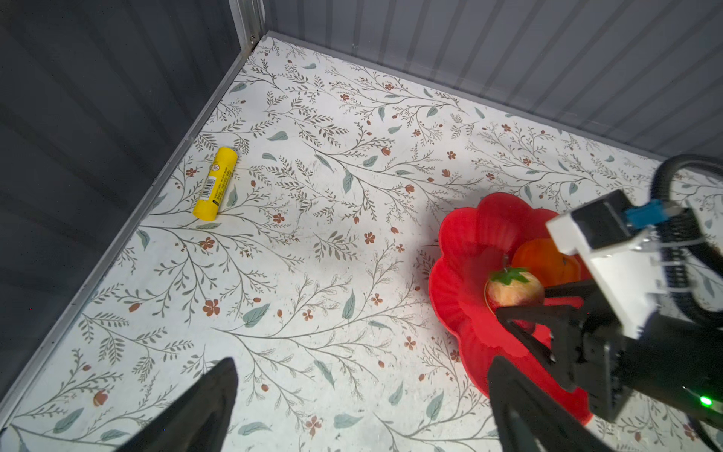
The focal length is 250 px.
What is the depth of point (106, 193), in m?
0.320
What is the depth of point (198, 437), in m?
0.077
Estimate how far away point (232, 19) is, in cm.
47.6
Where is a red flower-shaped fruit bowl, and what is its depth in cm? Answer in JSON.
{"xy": [483, 234], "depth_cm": 36.5}
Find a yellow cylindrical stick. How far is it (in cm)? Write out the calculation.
Pixel: (224, 162)
Edges: (202, 219), (230, 148)
Size in pixels = sqrt((230 - 202)**2 + (219 - 148)**2) = 76 px
Actual size ~ 9.9 cm
Distance from the camera = focal length * actual size / size in pixels = 250 * 9.9 / 76 = 32.6 cm
